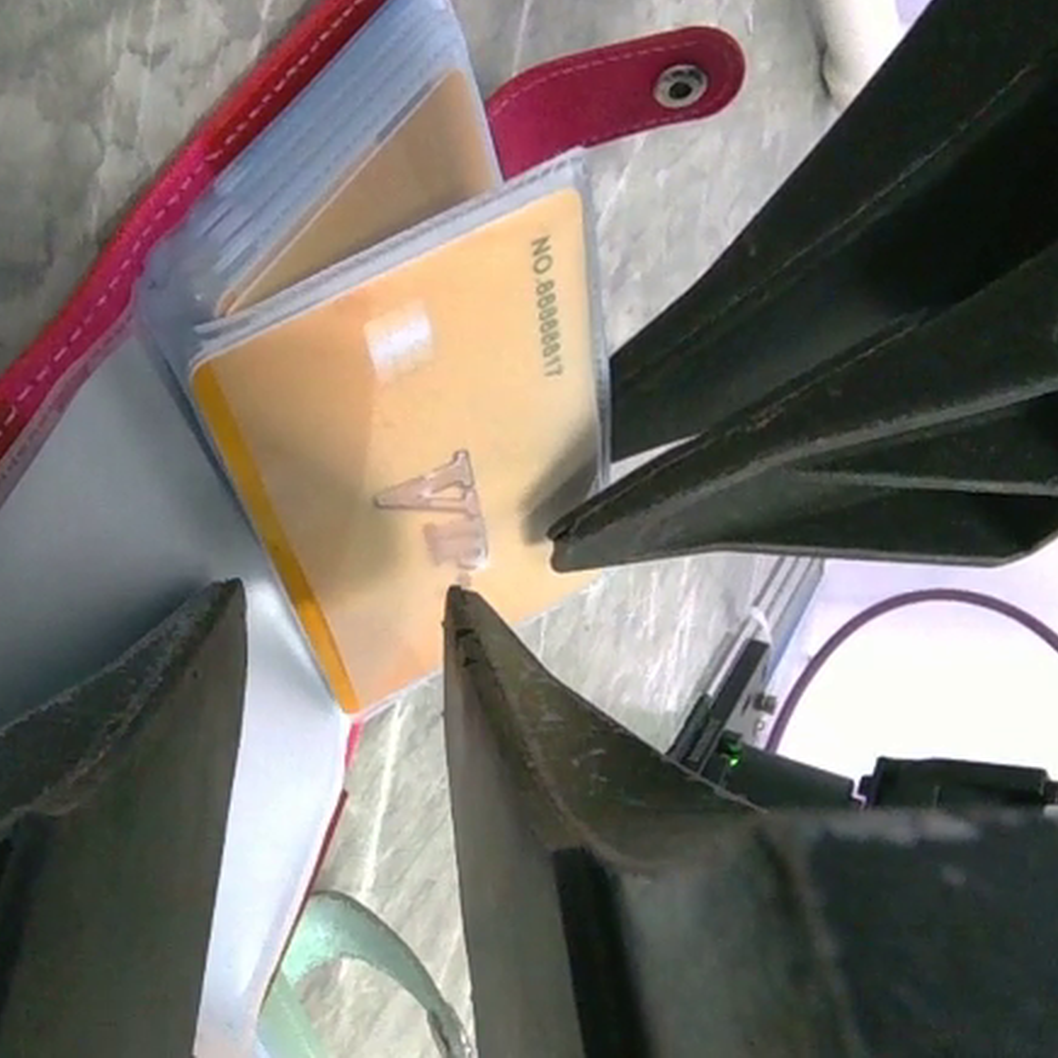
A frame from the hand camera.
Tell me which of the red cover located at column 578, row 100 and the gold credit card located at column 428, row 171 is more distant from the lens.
It would be the red cover.
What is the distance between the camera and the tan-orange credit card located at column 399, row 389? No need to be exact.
That's 14 centimeters.
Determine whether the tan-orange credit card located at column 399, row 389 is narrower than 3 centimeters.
nope
